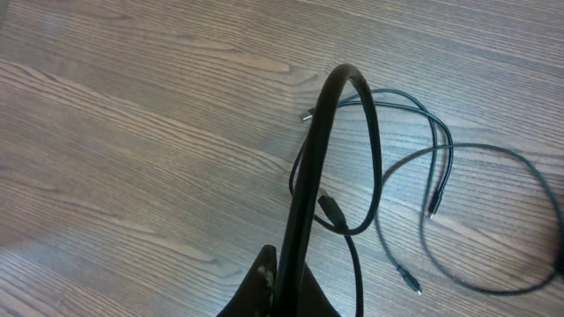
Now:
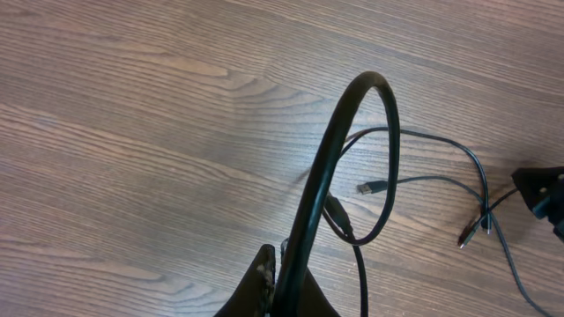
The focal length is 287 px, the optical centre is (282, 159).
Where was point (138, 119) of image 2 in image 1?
[205, 110]
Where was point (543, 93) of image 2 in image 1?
out of view
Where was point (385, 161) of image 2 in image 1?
[451, 166]
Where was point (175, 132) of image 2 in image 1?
[236, 124]
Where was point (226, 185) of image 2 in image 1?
[280, 177]
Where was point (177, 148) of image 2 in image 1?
[237, 139]
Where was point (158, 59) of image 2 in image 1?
[226, 55]
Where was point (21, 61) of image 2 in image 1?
[116, 57]
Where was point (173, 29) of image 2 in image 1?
[241, 27]
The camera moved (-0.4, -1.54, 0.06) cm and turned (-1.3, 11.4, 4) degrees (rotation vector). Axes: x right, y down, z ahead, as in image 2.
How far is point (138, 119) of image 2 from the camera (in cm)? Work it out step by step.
Same point in image 1: (205, 110)
Lens distortion: small
With the camera's turn undone = (205, 110) rotated by (1.3, -11.4, -4) degrees = (135, 107)
Disparity in y = 107 - 119 = -12 px
Pixels from centre = 107 - 159 = -52 px
Depth = (focal length * move down - pixels from centre * move ahead) / disparity = (287 * (-1.54) - (-52) * 0.06) / (-12) = (-441.98 - (-3.12)) / (-12) = -438.86 / (-12) = 36.6 cm
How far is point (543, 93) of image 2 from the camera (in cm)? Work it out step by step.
Same point in image 1: out of view, so can't triangulate
Depth ≈ 39.8 cm
